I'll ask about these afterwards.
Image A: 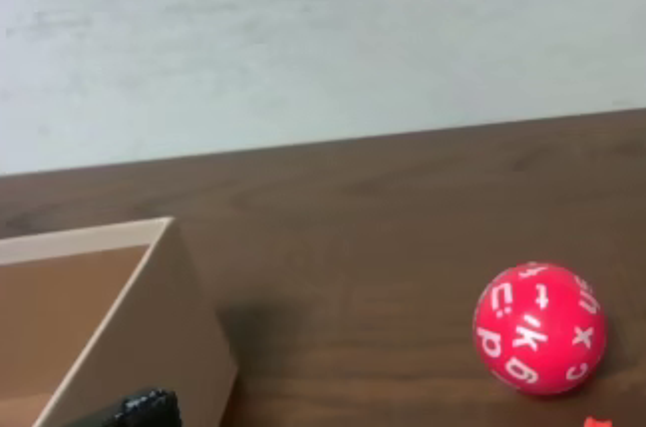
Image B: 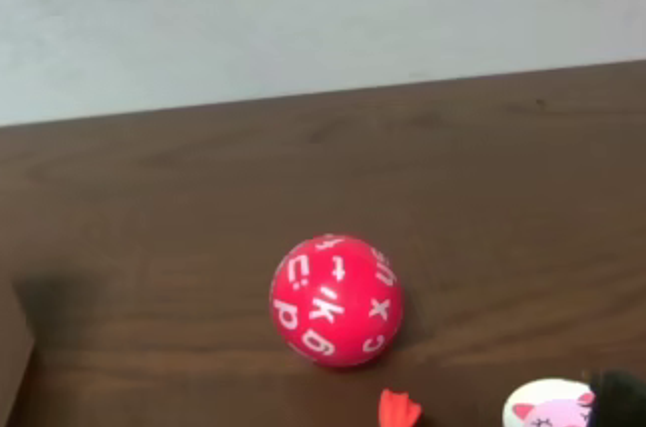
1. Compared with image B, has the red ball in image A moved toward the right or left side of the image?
Right.
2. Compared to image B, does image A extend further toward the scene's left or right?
Left.
